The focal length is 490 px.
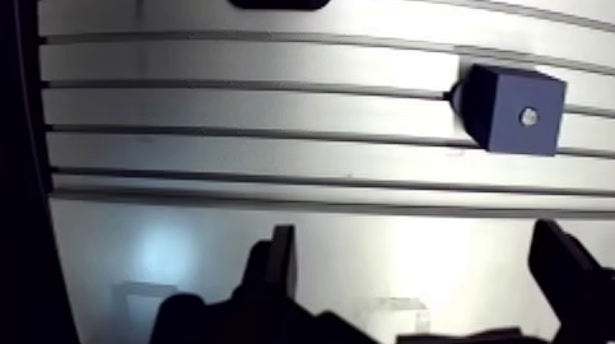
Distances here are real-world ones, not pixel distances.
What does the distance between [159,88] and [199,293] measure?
23.9 centimetres

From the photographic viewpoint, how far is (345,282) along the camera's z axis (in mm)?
550

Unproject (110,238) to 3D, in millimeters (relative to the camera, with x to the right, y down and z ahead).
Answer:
(-229, 76, 530)

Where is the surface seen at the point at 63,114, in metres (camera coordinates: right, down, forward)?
(-0.273, -0.065, 0.495)

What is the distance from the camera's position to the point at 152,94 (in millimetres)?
488

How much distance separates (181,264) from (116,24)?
274mm

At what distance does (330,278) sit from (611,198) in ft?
1.20

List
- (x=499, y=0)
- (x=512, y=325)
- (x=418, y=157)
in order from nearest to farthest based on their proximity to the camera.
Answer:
(x=499, y=0) < (x=418, y=157) < (x=512, y=325)

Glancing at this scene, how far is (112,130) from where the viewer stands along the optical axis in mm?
504

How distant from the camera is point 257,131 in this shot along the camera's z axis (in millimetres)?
506

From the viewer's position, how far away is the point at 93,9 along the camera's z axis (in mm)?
456

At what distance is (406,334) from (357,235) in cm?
15.7

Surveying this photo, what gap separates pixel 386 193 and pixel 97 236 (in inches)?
13.17

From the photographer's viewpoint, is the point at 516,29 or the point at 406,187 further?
the point at 406,187

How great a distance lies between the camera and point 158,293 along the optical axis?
553 mm

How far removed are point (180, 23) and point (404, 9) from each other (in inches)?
8.77

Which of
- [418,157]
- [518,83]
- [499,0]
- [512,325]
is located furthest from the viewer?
[512,325]

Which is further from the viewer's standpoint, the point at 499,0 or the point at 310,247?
the point at 310,247

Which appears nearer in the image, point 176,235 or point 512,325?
point 176,235

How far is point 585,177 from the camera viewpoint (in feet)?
1.69

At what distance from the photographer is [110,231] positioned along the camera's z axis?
52.7 centimetres

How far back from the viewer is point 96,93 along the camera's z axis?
1.599ft

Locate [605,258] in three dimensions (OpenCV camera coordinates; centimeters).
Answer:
(38.4, 11.1, 54.0)
